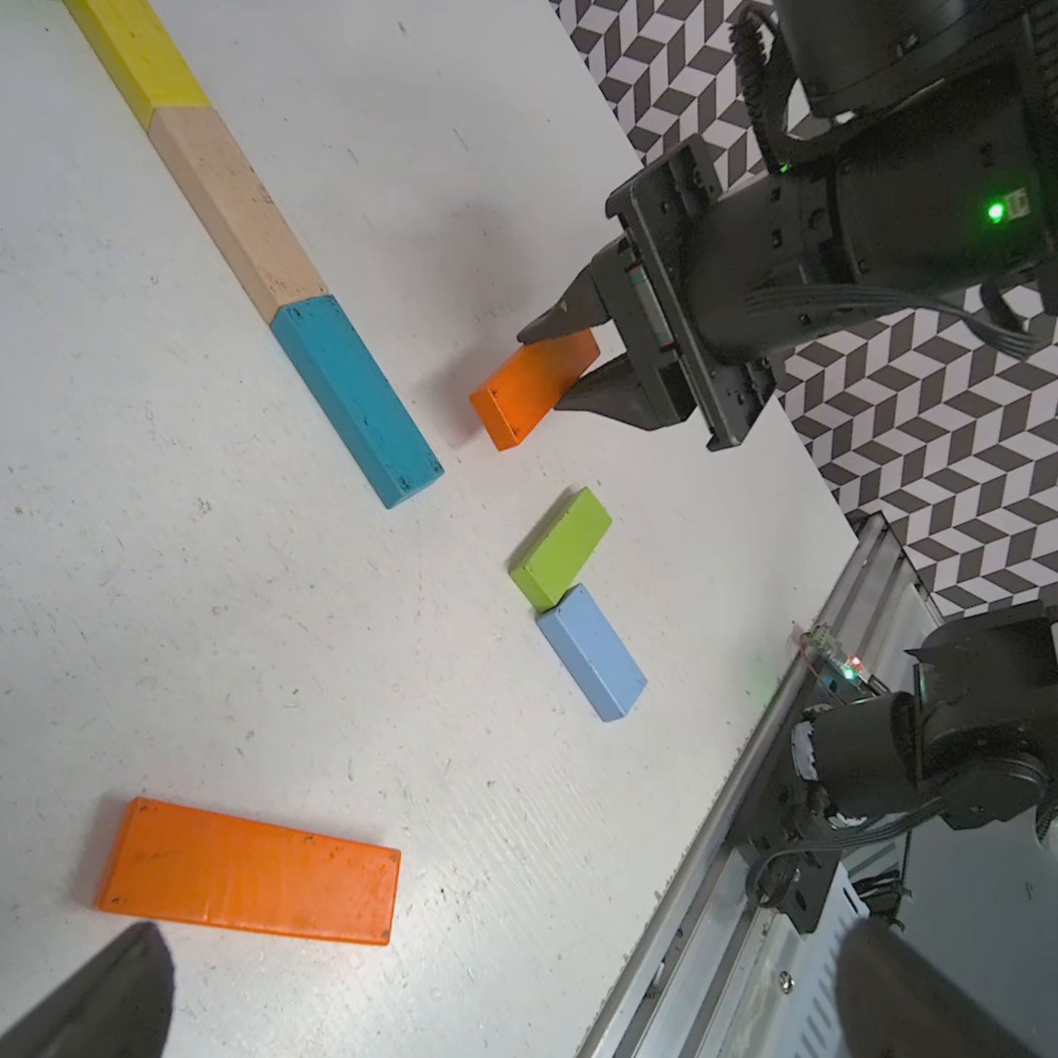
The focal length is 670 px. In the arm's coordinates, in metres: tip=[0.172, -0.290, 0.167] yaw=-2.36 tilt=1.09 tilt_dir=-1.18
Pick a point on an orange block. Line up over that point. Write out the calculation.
Orange block: pixel (532, 388)
Spot straight below the gripper: (180, 941)
Gap right in the picture ≈ 0.102 m
Gap up in the picture ≈ 0.209 m
Picture right, in the arm's axes = (cos(yaw), sin(yaw)) = (cos(-2.36), sin(-2.36)) = (-0.710, -0.704)
Picture up, in the arm's axes = (-sin(yaw), cos(yaw)) = (0.704, -0.710)
Move = gap right * picture right + gap up * picture up = 0.102 * (-0.710, -0.704) + 0.209 * (0.704, -0.710) = (0.075, -0.220) m
Target = tip + move = (0.172, -0.290) + (0.075, -0.220) = (0.247, -0.510) m
Length of the move = sqrt(0.075^2 + (-0.220)^2) = 0.232 m
Lined up before moving (within 0.02 m)? 0.232 >= 0.02, so no
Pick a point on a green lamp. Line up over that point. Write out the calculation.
Green lamp: pixel (995, 212)
Spot straight below the gripper: (180, 941)
Gap right in the picture ≈ 0.127 m
Gap up in the picture ≈ 0.167 m
Picture right, in the arm's axes = (cos(yaw), sin(yaw)) = (cos(-2.36), sin(-2.36)) = (-0.710, -0.704)
Picture up, in the arm's axes = (-sin(yaw), cos(yaw)) = (0.704, -0.710)
Move = gap right * picture right + gap up * picture up = 0.127 * (-0.710, -0.704) + 0.167 * (0.704, -0.710) = (0.027, -0.208) m
Target = tip + move = (0.172, -0.290) + (0.027, -0.208) = (0.199, -0.498) m
Length of the move = sqrt(0.027^2 + (-0.208)^2) = 0.210 m
Lined up before moving (within 0.02 m)? 0.210 >= 0.02, so no
